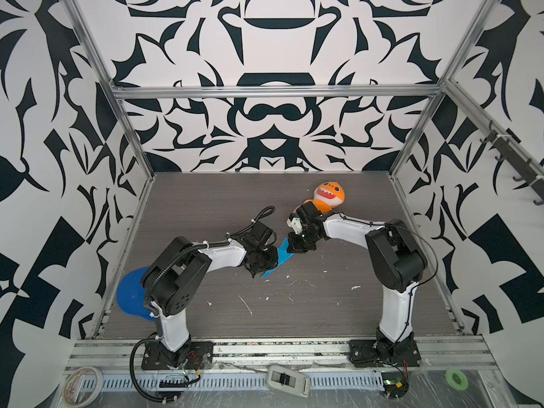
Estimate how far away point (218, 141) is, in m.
1.163
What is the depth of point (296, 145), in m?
1.182
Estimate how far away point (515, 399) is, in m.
0.698
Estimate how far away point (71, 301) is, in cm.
77.1
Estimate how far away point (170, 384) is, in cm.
73.7
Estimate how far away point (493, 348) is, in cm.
76.3
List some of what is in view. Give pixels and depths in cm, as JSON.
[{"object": "white slotted cable duct", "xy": [133, 383], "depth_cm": 69.2}, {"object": "green tape roll", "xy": [449, 372], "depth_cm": 72.6}, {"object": "small black electronics board", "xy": [396, 385], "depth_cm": 71.4}]
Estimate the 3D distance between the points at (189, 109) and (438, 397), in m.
1.222
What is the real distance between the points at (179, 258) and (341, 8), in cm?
84.2
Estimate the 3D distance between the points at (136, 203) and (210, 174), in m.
0.366
